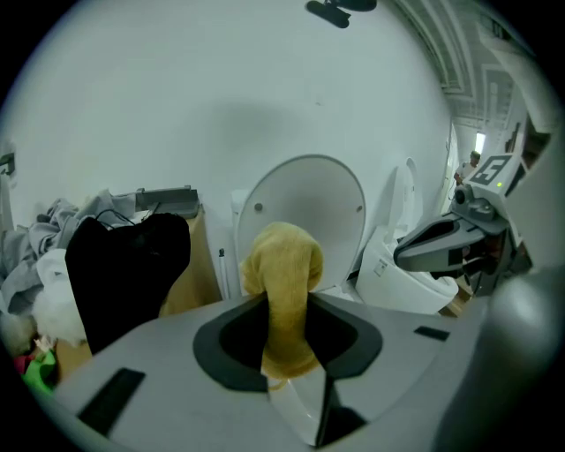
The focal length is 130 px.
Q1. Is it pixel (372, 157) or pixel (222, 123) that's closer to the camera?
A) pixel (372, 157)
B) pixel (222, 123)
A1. B)

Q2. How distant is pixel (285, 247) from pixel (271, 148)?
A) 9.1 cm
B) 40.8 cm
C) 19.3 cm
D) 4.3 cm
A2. B)

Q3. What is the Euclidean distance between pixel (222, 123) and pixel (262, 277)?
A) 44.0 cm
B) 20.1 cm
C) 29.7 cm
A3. A)

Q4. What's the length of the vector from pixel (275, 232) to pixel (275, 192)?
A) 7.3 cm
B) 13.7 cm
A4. B)

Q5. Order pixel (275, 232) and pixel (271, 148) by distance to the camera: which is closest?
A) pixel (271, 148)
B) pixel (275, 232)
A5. B)

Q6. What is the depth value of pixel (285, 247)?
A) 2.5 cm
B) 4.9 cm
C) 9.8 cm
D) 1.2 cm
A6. C)

